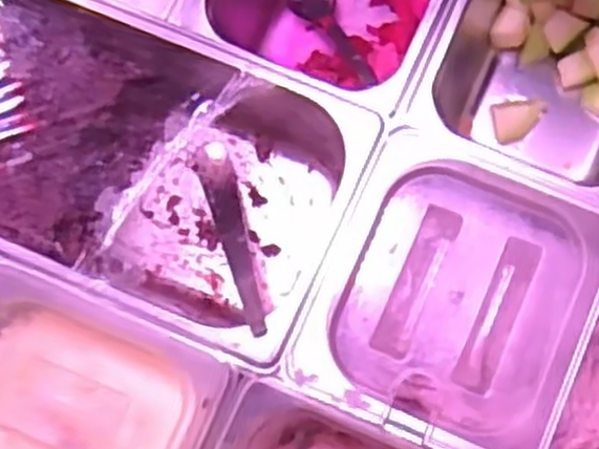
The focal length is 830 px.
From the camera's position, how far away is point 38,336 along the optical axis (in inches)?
22.66

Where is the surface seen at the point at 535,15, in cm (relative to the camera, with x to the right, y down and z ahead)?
(17.6, -15.6, 60.2)

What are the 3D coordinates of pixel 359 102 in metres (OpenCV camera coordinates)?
(0.040, -0.077, 0.530)

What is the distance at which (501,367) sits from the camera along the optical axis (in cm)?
49.4

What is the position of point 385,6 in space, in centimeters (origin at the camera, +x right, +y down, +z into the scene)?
(6.8, -16.7, 64.0)

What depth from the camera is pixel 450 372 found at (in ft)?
1.631

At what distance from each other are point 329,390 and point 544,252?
155mm

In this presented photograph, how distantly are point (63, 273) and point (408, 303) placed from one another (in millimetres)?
214

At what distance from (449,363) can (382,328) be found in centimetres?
4.6

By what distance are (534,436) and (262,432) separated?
17.2cm

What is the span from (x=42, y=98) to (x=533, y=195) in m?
0.332

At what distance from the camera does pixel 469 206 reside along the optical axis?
51.2 cm

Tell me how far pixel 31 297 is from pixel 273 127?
0.207m

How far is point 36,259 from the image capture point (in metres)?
0.545

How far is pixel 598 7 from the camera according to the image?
1.891 feet

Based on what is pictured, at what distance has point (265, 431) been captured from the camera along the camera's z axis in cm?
54.5

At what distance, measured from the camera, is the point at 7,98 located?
59.5cm

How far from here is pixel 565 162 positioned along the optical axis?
60.0 cm
